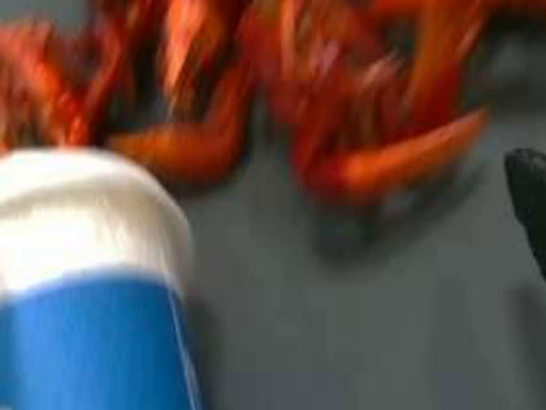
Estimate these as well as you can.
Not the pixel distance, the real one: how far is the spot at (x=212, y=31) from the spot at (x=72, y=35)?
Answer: 114 mm.
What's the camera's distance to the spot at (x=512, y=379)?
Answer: 147 mm.
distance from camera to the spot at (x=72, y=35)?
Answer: 284 mm.
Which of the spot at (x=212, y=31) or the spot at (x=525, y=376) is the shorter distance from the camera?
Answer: The spot at (x=525, y=376).
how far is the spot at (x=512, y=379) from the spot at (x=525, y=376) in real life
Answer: 3 mm.
